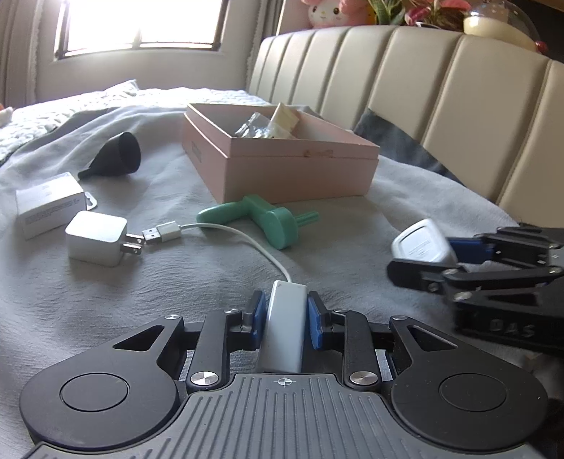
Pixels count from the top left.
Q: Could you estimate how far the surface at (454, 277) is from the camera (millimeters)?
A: 114 mm
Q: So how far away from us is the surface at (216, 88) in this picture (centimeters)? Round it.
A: 198 cm
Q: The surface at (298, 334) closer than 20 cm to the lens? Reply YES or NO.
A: YES
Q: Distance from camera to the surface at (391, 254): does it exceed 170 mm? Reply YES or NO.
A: YES
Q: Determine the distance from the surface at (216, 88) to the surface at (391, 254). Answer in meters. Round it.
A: 2.22 m
